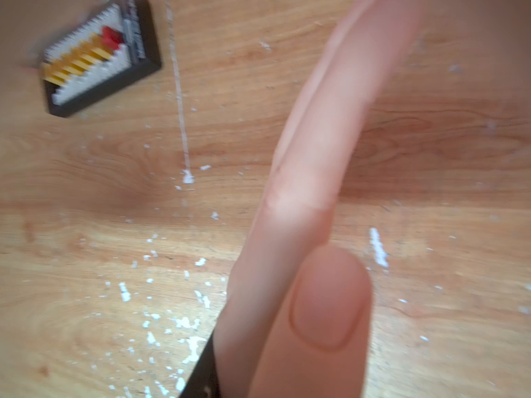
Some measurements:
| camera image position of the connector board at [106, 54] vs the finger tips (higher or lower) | Higher. |
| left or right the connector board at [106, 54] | Left. |
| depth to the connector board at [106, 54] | 229 mm. |
